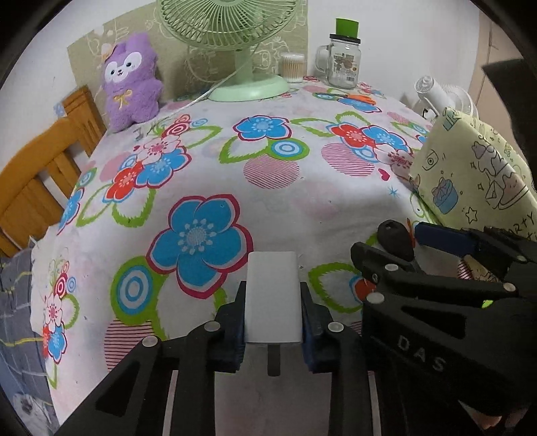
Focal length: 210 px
[request] Checking: how far is the white rectangular block from my camera right now? Tell me briefly.
[reply] Close to 86 millimeters.
[request] how wide would u say the white rectangular block is
Tell me briefly.
[reply] Approximately 25 millimeters.
[request] What is the distance between the purple plush toy near <133, 90> and the white rectangular block near <273, 312>, measured point to point? Tell me briefly.
[reply] 438 millimeters or so.
